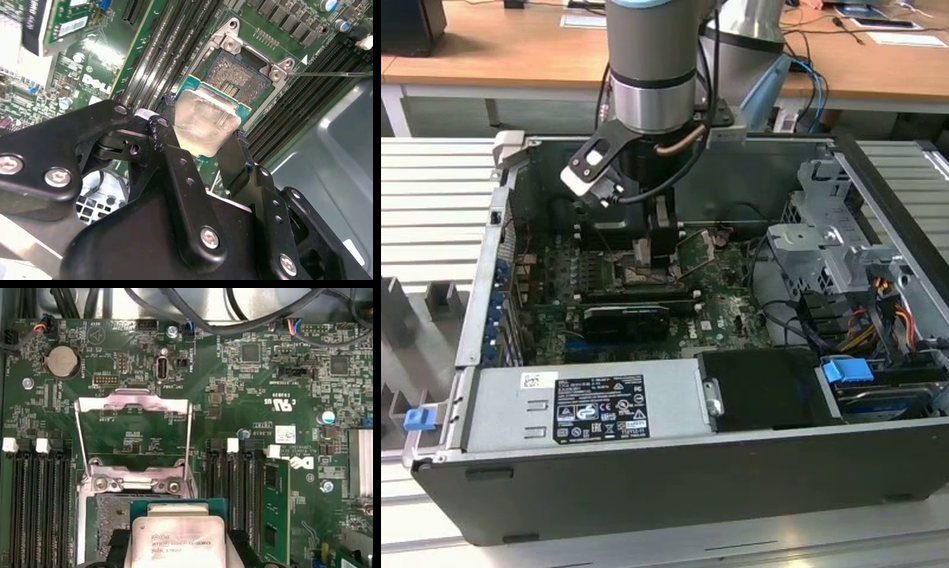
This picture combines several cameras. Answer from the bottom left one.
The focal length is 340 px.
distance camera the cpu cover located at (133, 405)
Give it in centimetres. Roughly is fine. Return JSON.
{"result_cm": 21}
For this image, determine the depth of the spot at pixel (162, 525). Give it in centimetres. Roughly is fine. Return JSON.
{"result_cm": 16}
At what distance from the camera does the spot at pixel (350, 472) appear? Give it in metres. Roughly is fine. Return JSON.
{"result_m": 0.23}
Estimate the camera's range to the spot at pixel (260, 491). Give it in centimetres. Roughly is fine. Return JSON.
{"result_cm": 22}
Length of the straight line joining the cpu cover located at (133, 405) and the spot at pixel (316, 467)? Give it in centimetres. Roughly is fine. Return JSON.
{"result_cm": 12}
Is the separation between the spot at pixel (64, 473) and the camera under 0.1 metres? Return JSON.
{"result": false}
